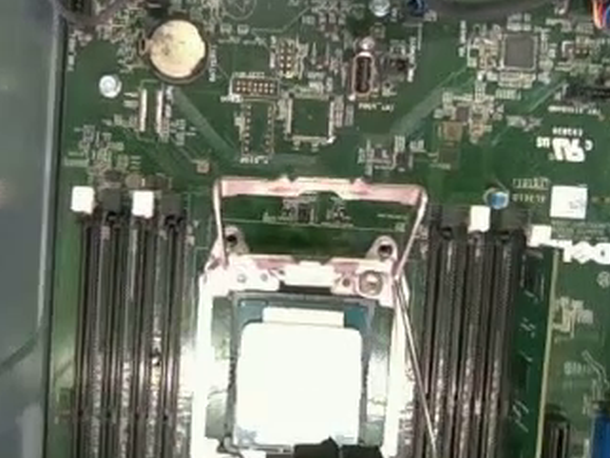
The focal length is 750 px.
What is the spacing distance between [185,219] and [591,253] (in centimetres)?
15.1

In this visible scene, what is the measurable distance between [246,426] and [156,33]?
14.4 centimetres

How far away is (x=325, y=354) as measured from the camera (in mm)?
272

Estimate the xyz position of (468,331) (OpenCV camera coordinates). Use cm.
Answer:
(6.0, 3.7, 27.9)

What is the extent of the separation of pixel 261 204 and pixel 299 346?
53 millimetres

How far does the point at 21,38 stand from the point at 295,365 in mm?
143

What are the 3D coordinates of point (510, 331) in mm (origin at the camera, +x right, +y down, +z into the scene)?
(75, 37, 278)

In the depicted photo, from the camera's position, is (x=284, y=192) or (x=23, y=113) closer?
(x=23, y=113)

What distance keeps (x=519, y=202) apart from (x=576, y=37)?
0.064 metres

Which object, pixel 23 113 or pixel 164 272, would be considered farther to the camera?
pixel 164 272

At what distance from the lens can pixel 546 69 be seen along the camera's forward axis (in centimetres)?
27.4

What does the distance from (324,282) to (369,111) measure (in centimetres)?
6.4

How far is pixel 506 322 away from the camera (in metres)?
0.278

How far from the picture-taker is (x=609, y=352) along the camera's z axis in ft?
0.934

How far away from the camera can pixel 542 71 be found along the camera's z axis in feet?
0.898

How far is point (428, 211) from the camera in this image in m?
0.278

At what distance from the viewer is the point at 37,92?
0.810 feet

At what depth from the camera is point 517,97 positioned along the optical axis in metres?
0.274

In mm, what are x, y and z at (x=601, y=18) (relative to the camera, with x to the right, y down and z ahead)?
(102, -72, 254)

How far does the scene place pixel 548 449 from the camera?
279 millimetres
